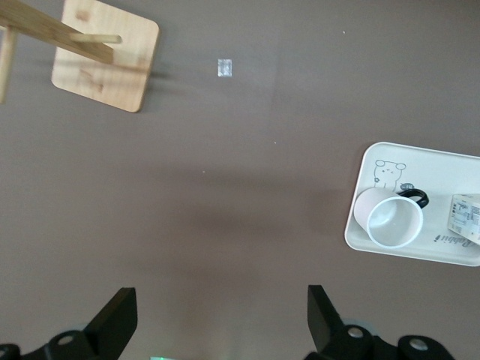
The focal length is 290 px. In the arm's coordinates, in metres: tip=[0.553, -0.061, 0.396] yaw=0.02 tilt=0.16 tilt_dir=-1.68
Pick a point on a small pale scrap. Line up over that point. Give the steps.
Small pale scrap: at (223, 63)
Where the gripper would land: (240, 164)
Error right in the image ≈ -0.026 m
Error up in the image ≈ 0.182 m
Image right, in the arm's axes = (cos(yaw), sin(yaw)) = (cos(0.02), sin(0.02)) = (1.000, 0.020)
Image up, in the arm's axes = (-sin(yaw), cos(yaw)) = (-0.020, 1.000)
Move = error right · image right + error up · image up = -0.026 · (1.000, 0.020) + 0.182 · (-0.020, 1.000) = (-0.030, 0.181) m
New position = tip + move = (0.553, -0.061) + (-0.030, 0.181) = (0.523, 0.120) m
Distance to move = √((-0.030)² + 0.181²) = 0.183 m
Lined up already (within 0.02 m)? 0.183 ≥ 0.02, so no
